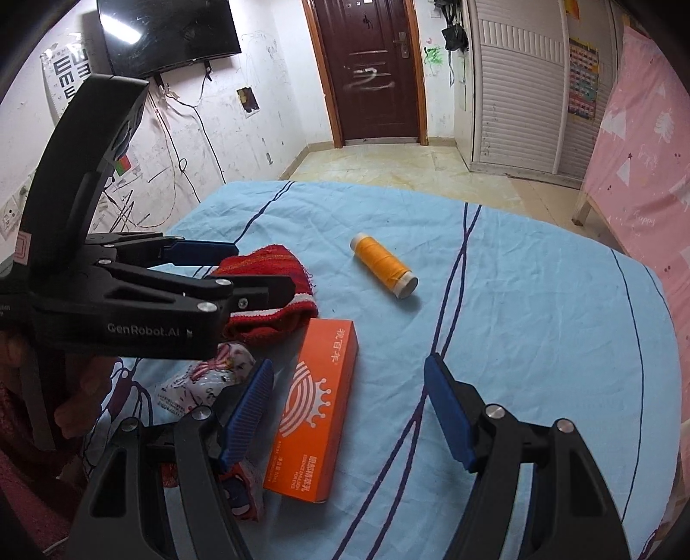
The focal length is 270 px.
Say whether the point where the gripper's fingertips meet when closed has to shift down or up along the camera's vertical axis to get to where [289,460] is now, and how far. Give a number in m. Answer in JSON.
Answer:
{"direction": "down", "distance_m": 0.033}

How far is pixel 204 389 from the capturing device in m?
0.114

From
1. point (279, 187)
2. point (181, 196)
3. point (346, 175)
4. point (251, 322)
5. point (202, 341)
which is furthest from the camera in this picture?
point (346, 175)

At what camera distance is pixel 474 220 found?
20.5 cm

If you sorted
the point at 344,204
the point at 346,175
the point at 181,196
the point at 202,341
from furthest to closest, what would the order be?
the point at 346,175, the point at 181,196, the point at 344,204, the point at 202,341

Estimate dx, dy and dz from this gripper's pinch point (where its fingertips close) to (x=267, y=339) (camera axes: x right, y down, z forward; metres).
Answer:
(-0.047, -0.010, 0.018)

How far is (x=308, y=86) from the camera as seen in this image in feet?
6.139

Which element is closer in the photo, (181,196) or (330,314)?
(330,314)

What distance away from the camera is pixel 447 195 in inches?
61.36

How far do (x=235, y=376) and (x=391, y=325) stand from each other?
3.68 inches

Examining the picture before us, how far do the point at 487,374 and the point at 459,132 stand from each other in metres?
2.404

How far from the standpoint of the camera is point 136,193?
2.433 ft

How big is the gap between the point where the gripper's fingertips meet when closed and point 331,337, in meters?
0.017

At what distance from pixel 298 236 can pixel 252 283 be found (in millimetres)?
110

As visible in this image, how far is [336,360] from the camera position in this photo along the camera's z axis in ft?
0.399

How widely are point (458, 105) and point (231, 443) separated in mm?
2469

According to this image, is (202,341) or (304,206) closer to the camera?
(202,341)

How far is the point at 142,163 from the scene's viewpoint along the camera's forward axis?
0.732 meters

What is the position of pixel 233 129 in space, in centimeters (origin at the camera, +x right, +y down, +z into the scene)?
(-68.3, -99.4, 127.0)

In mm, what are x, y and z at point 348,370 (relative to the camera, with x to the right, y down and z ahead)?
(1, 38, 128)

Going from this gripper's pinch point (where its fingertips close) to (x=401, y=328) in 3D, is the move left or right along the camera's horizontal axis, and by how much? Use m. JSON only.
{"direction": "right", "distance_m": 0.032}

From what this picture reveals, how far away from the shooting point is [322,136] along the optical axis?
91.10 inches

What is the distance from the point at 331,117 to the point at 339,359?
261.7 centimetres

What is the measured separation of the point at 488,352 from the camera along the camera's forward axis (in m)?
0.134

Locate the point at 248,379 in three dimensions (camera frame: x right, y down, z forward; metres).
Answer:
(-0.039, 0.034, 0.096)

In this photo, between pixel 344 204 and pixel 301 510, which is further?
pixel 344 204

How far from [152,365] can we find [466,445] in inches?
8.27
